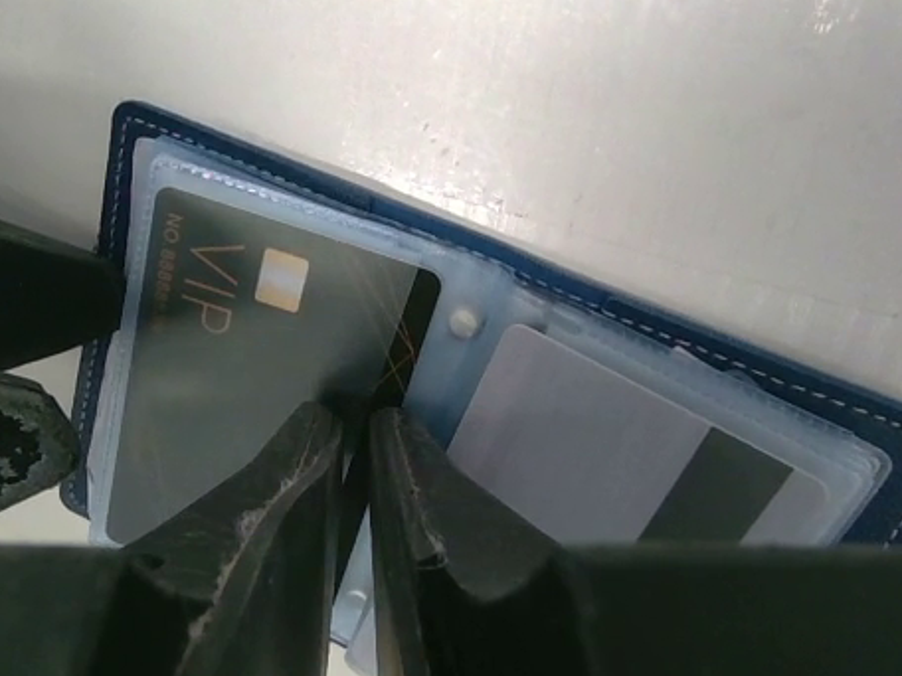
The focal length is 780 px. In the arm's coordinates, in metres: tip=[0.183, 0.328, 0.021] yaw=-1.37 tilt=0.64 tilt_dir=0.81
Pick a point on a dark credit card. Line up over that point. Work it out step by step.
Dark credit card: pixel (234, 370)
Spot straight below the gripper: (353, 421)
Offset right in the image ~ -0.025 m
Offset up in the image ~ 0.007 m
Image right, in the arm's axes = (cos(yaw), sin(yaw)) = (cos(-1.37), sin(-1.37)) = (0.199, -0.980)
Image up, in the arm's axes = (-sin(yaw), cos(yaw)) = (0.980, 0.199)
Move = offset right * image right + offset up * image up = -0.025 * (0.199, -0.980) + 0.007 * (0.980, 0.199) = (0.002, 0.026) m
Target = tip + move = (0.183, 0.328) + (0.002, 0.026) = (0.185, 0.354) m
Distance to move = sqrt(0.002**2 + 0.026**2) = 0.026 m
Lined up before moving (within 0.02 m)? 0.026 >= 0.02, so no
